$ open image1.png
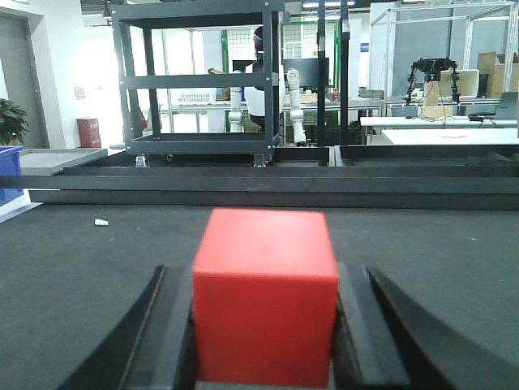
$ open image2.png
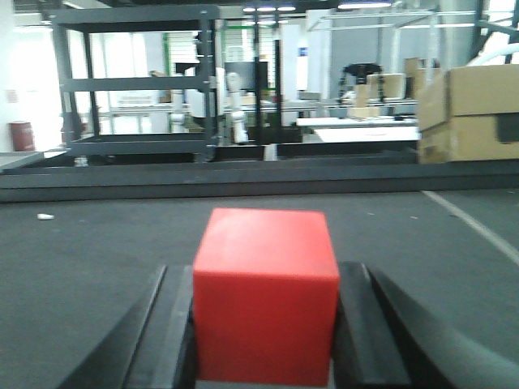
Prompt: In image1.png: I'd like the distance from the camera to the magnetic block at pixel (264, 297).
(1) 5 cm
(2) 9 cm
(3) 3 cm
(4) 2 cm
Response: (2) 9 cm

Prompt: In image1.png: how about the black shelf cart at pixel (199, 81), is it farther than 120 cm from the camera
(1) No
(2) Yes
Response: (2) Yes

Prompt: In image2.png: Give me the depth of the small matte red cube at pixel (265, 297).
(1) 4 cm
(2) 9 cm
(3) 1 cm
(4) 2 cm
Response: (2) 9 cm

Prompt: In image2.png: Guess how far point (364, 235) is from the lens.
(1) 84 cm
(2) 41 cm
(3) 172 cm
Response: (1) 84 cm

